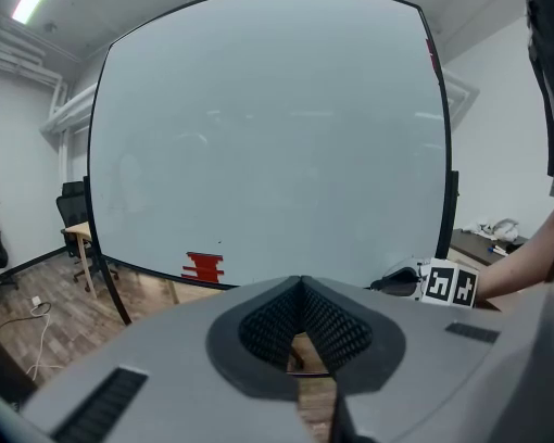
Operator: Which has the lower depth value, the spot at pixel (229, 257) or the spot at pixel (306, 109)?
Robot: The spot at pixel (306, 109)
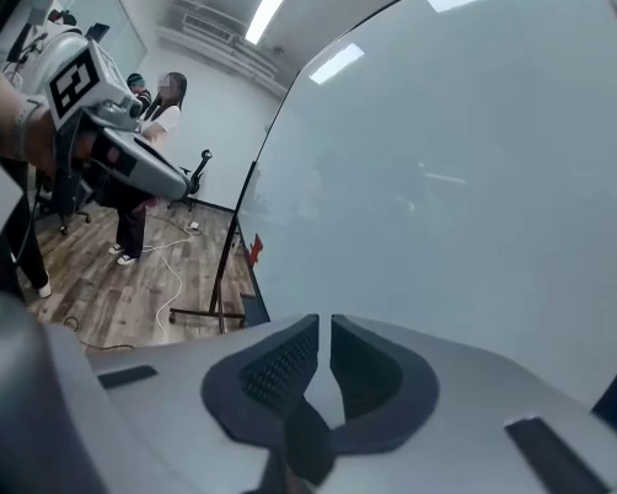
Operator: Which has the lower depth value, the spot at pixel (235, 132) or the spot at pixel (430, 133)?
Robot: The spot at pixel (430, 133)
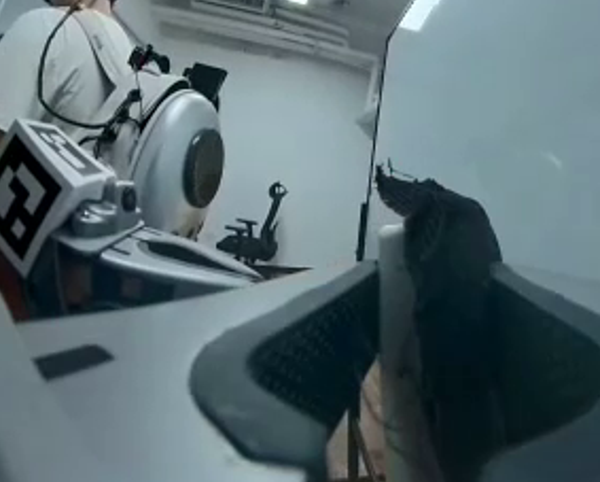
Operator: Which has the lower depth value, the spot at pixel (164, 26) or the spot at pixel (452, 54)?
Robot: The spot at pixel (452, 54)
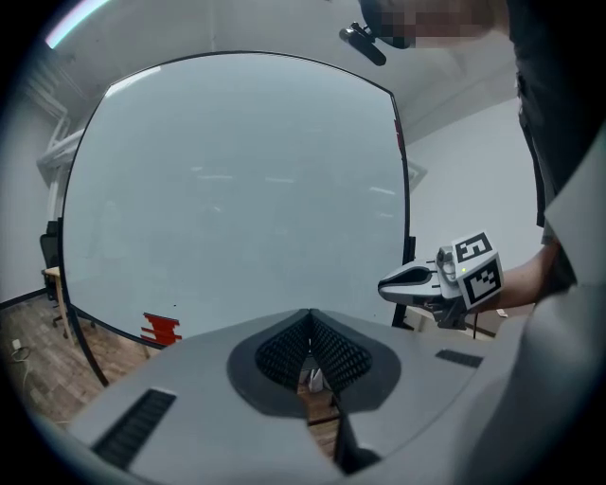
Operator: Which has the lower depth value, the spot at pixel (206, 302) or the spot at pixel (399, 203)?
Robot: The spot at pixel (206, 302)
